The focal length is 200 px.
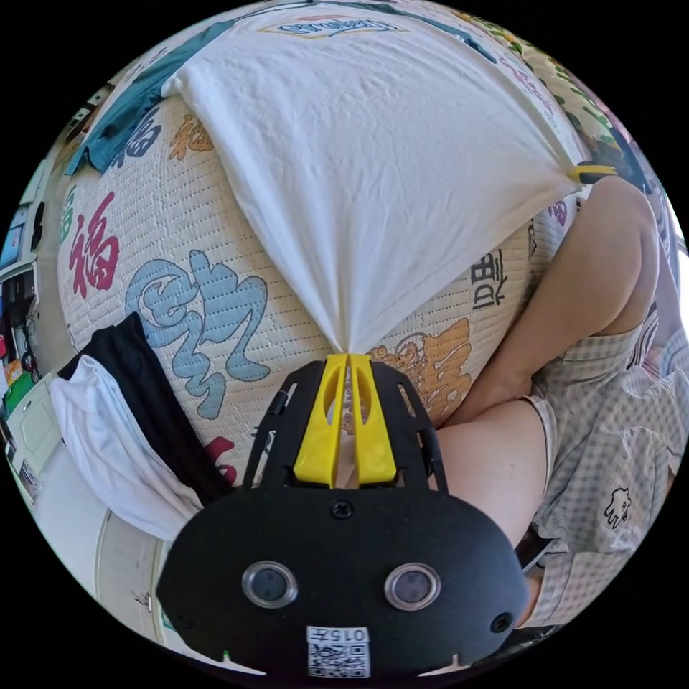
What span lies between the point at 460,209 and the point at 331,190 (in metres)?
0.16

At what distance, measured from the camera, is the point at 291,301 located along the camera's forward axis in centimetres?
19.9

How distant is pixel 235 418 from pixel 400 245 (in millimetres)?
294

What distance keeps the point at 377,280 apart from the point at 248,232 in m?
0.14

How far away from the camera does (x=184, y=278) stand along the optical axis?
16.3cm

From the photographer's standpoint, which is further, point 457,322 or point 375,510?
point 457,322

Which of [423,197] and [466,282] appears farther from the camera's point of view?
[466,282]

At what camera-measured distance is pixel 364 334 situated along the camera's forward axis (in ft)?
0.76

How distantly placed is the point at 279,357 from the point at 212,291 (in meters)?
0.10

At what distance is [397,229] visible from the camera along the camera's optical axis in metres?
0.19

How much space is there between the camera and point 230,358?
0.21m

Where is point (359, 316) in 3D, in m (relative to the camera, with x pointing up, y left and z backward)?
(0.038, -0.014, -0.218)

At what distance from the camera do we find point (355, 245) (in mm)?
186

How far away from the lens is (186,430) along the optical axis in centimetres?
20.6

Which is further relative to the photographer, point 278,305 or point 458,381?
point 458,381

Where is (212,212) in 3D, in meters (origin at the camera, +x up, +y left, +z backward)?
(0.137, 0.133, -0.144)

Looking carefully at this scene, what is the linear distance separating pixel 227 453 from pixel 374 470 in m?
0.29

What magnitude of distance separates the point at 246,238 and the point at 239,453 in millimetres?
290

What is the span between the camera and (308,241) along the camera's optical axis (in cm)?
17.4

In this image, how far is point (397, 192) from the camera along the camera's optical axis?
169mm

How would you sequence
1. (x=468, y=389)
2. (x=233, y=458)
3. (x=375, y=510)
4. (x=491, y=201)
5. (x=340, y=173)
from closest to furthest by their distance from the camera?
(x=375, y=510) < (x=340, y=173) < (x=491, y=201) < (x=233, y=458) < (x=468, y=389)

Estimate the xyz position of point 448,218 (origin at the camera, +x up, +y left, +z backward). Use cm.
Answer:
(15.6, -12.1, -18.9)

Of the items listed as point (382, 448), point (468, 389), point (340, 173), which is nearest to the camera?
point (382, 448)
